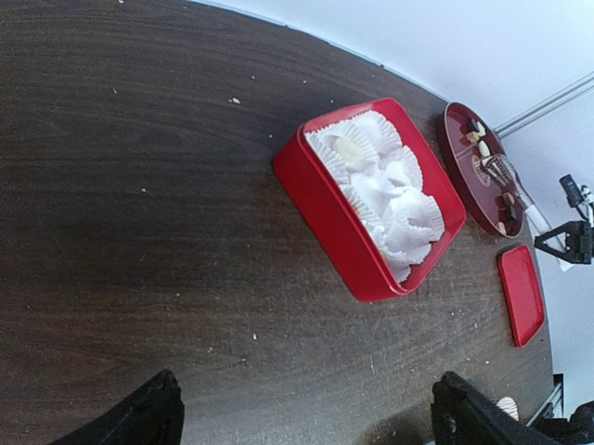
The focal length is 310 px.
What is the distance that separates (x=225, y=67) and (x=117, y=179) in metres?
0.182

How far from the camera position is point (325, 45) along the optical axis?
42.7cm

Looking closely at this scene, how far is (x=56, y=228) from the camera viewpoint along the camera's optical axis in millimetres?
187

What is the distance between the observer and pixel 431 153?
36.6 centimetres

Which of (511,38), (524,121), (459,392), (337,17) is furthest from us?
(524,121)

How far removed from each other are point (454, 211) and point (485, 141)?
38.3 centimetres

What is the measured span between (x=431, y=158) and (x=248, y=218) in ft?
0.803

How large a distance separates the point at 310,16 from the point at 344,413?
53.5 centimetres

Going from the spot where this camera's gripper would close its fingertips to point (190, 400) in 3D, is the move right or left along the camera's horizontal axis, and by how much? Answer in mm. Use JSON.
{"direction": "left", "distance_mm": 88}

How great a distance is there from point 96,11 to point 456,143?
24.52 inches

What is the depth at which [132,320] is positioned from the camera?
0.660ft

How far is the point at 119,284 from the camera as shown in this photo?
0.204 metres

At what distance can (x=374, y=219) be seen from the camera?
0.324 metres

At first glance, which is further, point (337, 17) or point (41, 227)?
point (337, 17)

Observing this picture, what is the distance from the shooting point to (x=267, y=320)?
25.7 centimetres

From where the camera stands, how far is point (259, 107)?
32.2 cm

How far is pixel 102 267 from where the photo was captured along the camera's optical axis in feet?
0.657

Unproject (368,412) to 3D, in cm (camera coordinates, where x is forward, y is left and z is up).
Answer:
(27.6, -6.5, -18.2)

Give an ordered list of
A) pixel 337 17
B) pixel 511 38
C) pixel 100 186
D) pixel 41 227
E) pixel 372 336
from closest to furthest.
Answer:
pixel 41 227 < pixel 100 186 < pixel 372 336 < pixel 337 17 < pixel 511 38

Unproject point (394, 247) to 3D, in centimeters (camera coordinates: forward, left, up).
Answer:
(33.3, -9.9, -1.7)

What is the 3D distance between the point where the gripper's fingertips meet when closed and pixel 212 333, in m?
0.157

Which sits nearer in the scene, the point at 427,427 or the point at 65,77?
the point at 65,77

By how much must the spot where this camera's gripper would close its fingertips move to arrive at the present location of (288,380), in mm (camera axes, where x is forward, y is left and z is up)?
(155, 15, -75)

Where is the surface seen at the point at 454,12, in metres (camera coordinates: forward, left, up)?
(0.405, -0.257, 0.378)

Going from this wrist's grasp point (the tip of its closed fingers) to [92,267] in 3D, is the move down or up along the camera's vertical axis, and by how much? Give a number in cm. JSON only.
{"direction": "up", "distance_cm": 2.6}

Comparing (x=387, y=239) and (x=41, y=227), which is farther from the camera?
(x=387, y=239)

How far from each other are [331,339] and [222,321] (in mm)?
106
